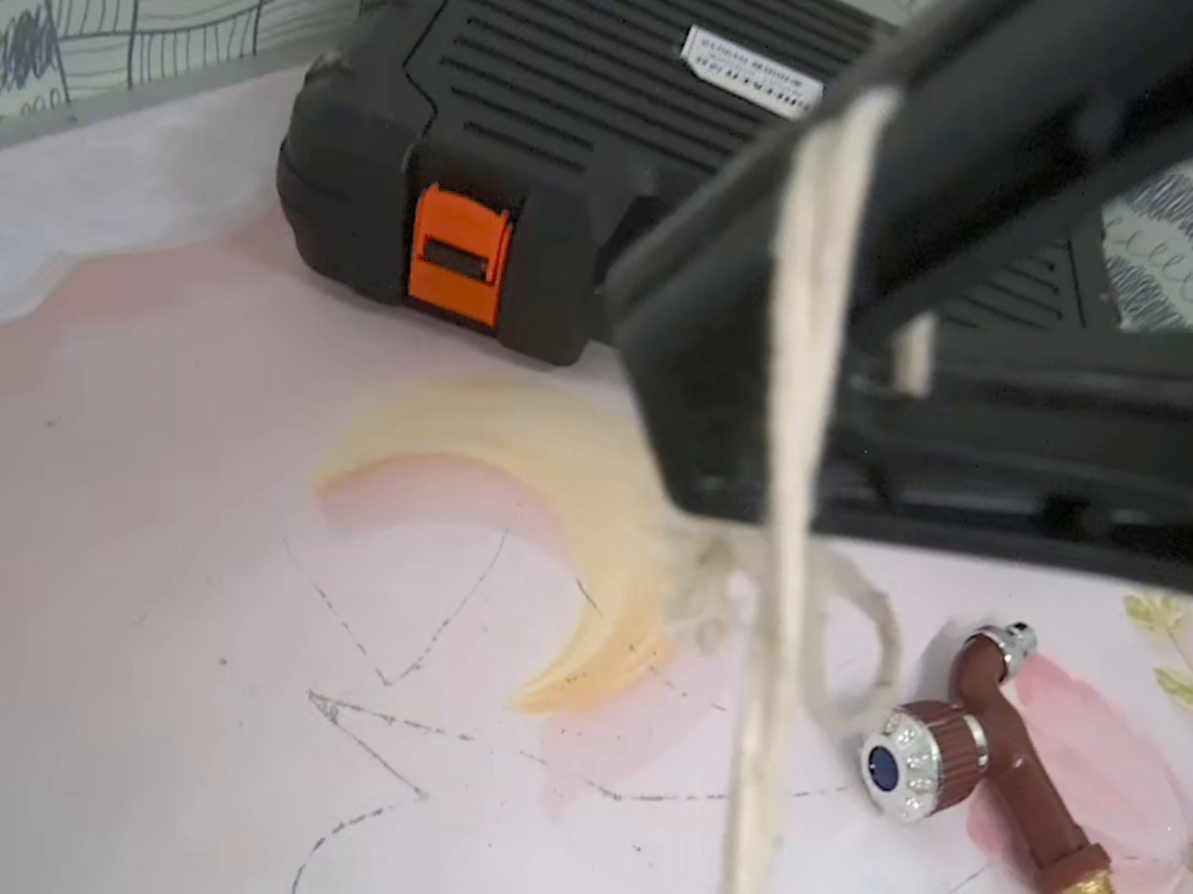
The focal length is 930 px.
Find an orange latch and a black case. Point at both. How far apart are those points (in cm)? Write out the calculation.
Orange latch: at (461, 238), depth ≈ 35.8 cm
Black case: at (507, 83), depth ≈ 38.0 cm
Gap in the image plane ≈ 6.8 cm
Depth gap = 38.0 - 35.8 = 2.2 cm
Distance = sqrt(gap in the image plane^2 + depth gap^2) = sqrt(6.8^2 + 2.2^2) = 7.1 cm
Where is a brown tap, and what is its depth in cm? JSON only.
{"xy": [957, 743], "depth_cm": 32.8}
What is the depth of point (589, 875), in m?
0.303
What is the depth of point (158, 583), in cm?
31.0
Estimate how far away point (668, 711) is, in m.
0.342
